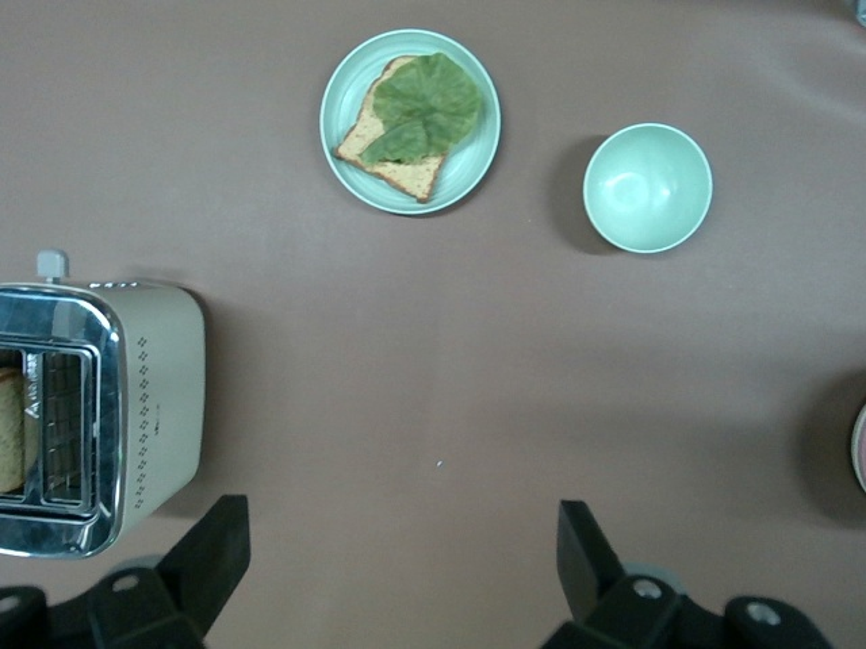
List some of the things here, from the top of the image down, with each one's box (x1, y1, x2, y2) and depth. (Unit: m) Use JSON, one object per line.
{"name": "light blue plate", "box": [319, 30, 501, 215], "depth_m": 0.592}
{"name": "green lettuce leaf", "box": [361, 53, 482, 165], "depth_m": 0.570}
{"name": "bread slice", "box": [334, 55, 447, 203], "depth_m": 0.584}
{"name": "mint green bowl", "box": [583, 123, 713, 253], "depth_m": 0.589}
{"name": "white chrome toaster", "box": [0, 250, 204, 558], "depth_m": 0.466}
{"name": "bread slice", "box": [0, 368, 26, 494], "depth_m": 0.472}

